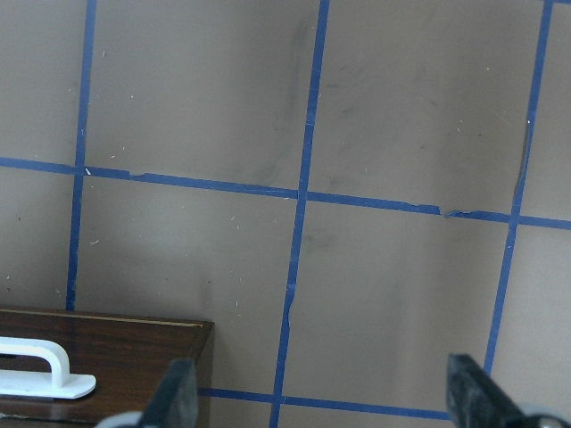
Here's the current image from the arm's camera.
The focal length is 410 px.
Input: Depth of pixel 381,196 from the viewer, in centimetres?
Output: Close to 45.6 cm.
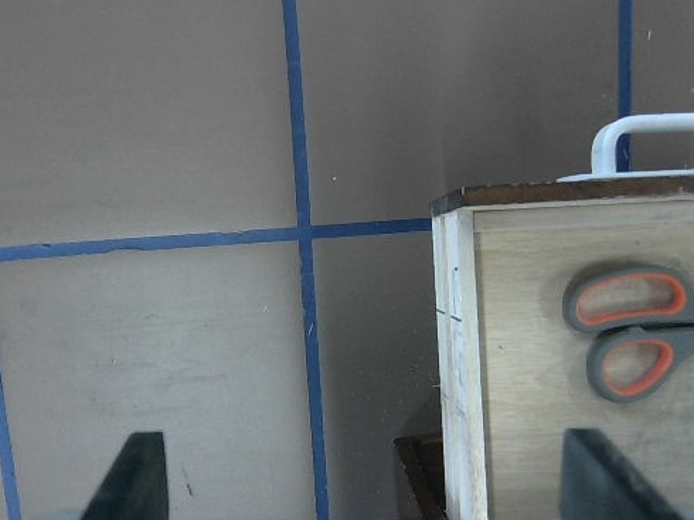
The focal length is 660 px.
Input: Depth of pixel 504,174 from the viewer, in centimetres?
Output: Close to 49.6 cm.
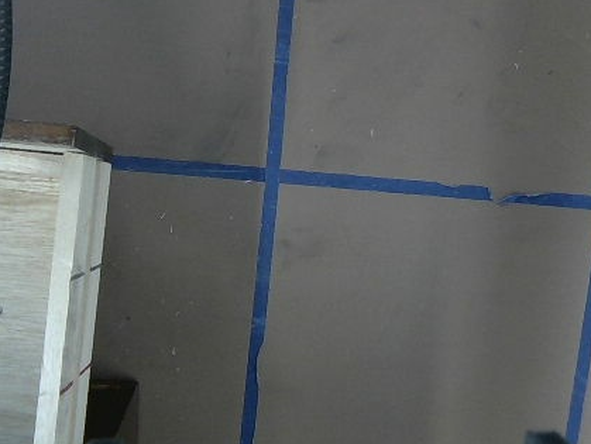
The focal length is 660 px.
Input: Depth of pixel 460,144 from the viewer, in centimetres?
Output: Close to 45.8 cm.
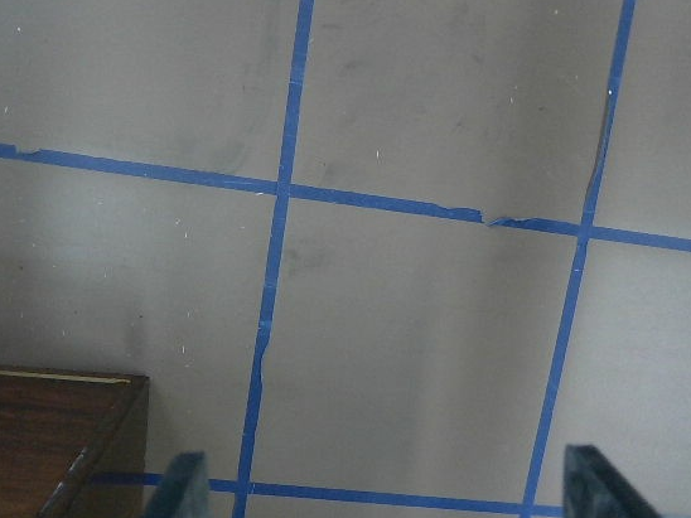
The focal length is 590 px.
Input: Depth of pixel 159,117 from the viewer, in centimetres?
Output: Close to 41.3 cm.
